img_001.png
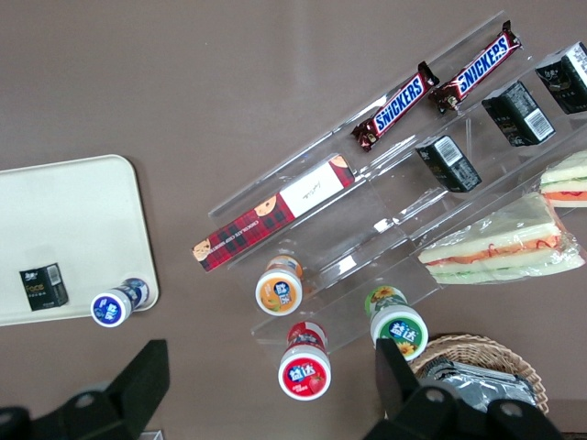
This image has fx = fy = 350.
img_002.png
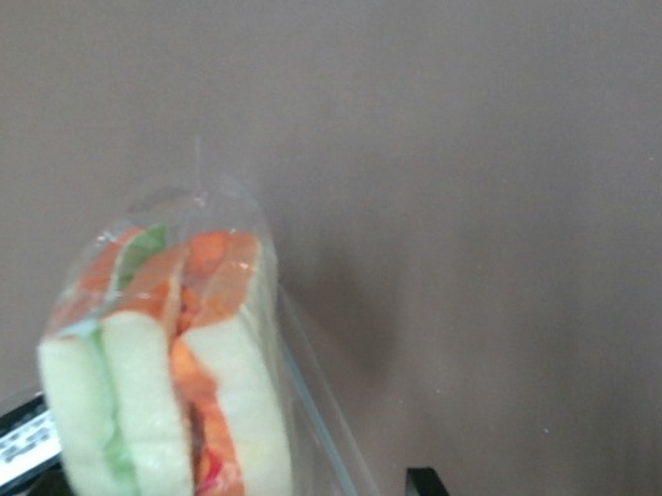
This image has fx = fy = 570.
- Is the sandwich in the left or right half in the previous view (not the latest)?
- Right
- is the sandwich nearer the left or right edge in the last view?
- Left
